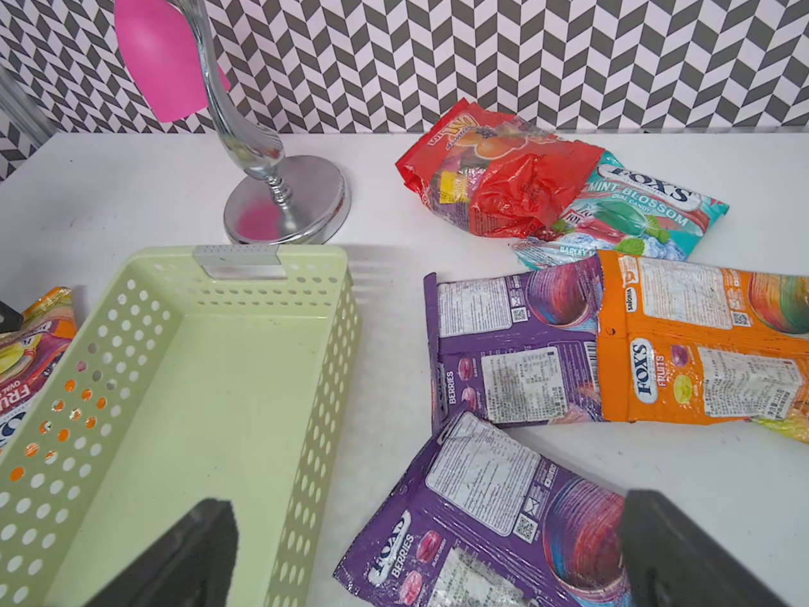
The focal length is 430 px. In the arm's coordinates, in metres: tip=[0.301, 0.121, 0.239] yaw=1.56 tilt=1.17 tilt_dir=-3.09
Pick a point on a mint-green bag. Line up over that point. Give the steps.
Mint-green bag: pixel (646, 208)
Going straight down, the gripper lands at: (449, 602)
Offset right in the picture: about 0.205 m
Offset up in the picture: about 0.281 m
Picture right, in the arm's axes = (cos(yaw), sin(yaw)) = (cos(1.56), sin(1.56)) = (0.011, 1.000)
Picture up, in the arm's axes = (-sin(yaw), cos(yaw)) = (-1.000, 0.011)
Move = offset right * picture right + offset up * picture up = 0.205 * (0.011, 1.000) + 0.281 * (-1.000, 0.011) = (-0.279, 0.208) m
New position = tip + move = (0.301, 0.121) + (-0.279, 0.208) = (0.022, 0.329) m
Length of the move = sqrt((-0.279)^2 + 0.208^2) = 0.348 m
Lined up already (within 0.02 m)? 0.348 >= 0.02, so no
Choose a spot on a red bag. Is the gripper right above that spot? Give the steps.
Red bag: pixel (493, 174)
Going straight down, the gripper lands at: (449, 602)
Offset right in the picture: about 0.066 m
Offset up in the picture: about 0.304 m
Picture right, in the arm's axes = (cos(yaw), sin(yaw)) = (cos(1.56), sin(1.56)) = (0.011, 1.000)
Picture up, in the arm's axes = (-sin(yaw), cos(yaw)) = (-1.000, 0.011)
Move = offset right * picture right + offset up * picture up = 0.066 * (0.011, 1.000) + 0.304 * (-1.000, 0.011) = (-0.303, 0.069) m
New position = tip + move = (0.301, 0.121) + (-0.303, 0.069) = (-0.002, 0.190) m
Length of the move = sqrt((-0.303)^2 + 0.069^2) = 0.311 m
Lined up (within 0.02 m)? 0.311 >= 0.02, so no
